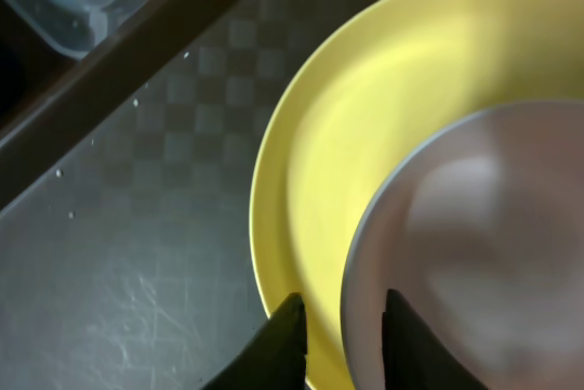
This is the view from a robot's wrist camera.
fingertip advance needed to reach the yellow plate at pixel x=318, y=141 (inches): 2.6
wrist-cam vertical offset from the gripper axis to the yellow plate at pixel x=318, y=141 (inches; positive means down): -1.2
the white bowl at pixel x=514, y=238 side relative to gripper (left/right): right
